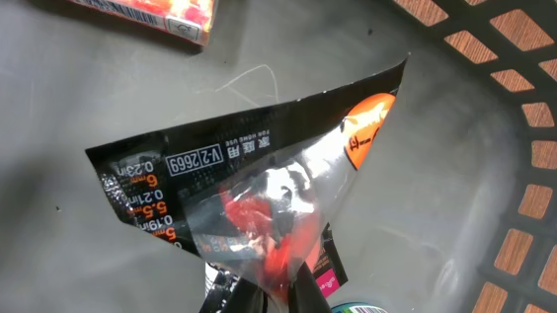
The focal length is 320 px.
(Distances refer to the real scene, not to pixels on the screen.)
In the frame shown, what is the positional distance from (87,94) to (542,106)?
0.725 ft

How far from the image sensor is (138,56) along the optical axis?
133mm

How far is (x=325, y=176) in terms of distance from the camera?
0.354 ft

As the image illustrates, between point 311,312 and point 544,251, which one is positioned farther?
point 544,251

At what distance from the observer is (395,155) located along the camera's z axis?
0.178m

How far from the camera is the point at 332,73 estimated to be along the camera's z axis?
16.0 centimetres

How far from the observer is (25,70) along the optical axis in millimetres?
122

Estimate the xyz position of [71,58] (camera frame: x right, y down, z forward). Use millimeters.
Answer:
(-81, -38, 126)

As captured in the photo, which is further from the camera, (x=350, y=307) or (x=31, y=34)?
(x=350, y=307)

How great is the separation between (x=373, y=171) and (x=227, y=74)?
9.3 centimetres

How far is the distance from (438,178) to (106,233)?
179 mm

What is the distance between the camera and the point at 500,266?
0.610ft

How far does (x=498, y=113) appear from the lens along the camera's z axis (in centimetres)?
19.0

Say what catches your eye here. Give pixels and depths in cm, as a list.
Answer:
- red box (131, 4): 10.7 cm

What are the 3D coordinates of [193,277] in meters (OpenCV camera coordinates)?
(-0.040, 0.057, 0.150)

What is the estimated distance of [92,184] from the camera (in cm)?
13.3

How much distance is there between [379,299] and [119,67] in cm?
18.4

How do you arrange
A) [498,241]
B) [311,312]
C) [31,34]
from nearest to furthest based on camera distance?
[311,312] < [31,34] < [498,241]
